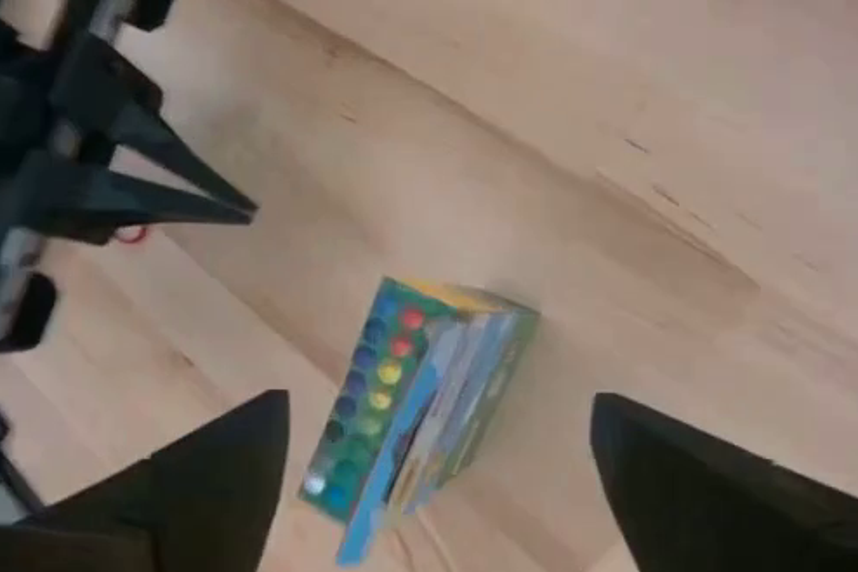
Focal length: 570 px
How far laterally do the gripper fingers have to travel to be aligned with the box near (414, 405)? The left/right gap between the gripper fingers and the box measures 6 mm left.
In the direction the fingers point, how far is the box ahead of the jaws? Ignoring sideways offset, the box is ahead of the fingertips along the gripper's axis by 36 mm.
